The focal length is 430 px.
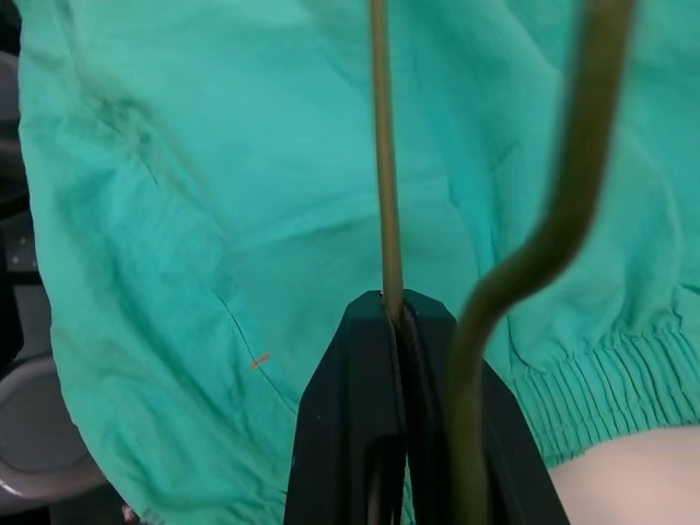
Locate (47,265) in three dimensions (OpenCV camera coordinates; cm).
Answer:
(-11.9, 0.1, 17.1)

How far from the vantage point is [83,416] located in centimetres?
16.8

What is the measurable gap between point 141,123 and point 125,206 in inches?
1.28

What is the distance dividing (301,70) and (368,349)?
12.5 cm

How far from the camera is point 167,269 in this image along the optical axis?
0.17m

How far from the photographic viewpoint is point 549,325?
5.33 inches

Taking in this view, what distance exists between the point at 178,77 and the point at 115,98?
0.03 m

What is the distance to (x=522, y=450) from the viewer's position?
61 mm

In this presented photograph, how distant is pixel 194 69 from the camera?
164 millimetres

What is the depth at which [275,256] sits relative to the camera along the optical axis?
15.1 cm

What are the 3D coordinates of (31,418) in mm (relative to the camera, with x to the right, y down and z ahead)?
(-184, 92, 250)

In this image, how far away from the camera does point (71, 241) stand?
16.7cm

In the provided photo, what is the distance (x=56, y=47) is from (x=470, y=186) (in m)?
0.17

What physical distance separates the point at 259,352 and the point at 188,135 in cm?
8.6

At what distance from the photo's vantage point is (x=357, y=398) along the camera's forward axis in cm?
6.4

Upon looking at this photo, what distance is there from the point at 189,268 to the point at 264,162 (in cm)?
5.0

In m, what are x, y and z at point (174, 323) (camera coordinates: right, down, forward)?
(-0.067, 0.024, 0.169)

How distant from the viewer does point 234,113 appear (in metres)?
0.16
